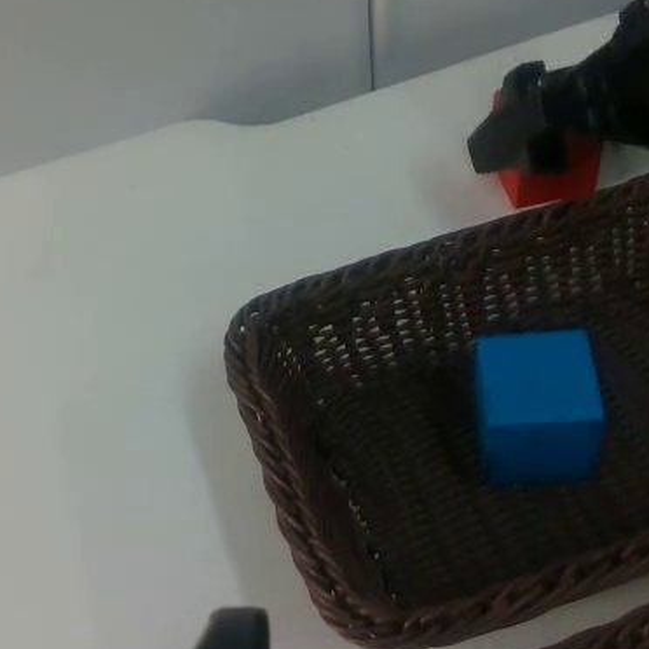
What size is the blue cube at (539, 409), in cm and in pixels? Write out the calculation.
Actual size ≈ 6.9 cm
Opposite edges: (534, 334), (545, 482)
Apparent size = sqrt((545 - 534)^2 + (482 - 334)^2) = 148 px
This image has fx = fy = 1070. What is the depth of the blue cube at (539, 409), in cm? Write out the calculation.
Distance from the camera = focal length * actual size / apparent size = 1070 * 6.9 / 148 = 49.9 cm
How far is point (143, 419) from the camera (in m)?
0.559
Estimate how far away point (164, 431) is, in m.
0.553
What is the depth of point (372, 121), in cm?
68.4
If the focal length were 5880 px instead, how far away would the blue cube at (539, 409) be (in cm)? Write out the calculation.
Distance from the camera = focal length * actual size / apparent size = 5880 * 6.9 / 148 = 274.1 cm
